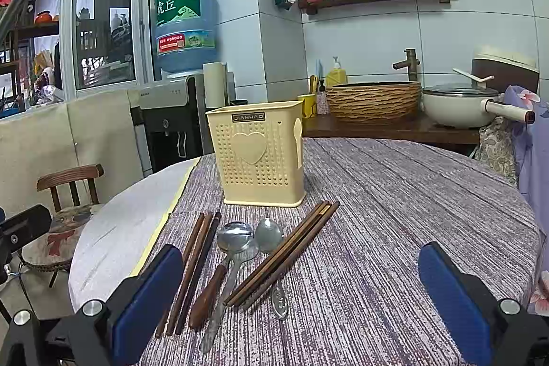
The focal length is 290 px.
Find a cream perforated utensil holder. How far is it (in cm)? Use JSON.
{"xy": [255, 140], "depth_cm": 42.6}
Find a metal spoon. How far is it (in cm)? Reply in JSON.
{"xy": [269, 235], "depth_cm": 34.2}
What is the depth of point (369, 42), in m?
1.293
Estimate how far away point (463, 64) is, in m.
1.129
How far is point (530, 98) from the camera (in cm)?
69.1
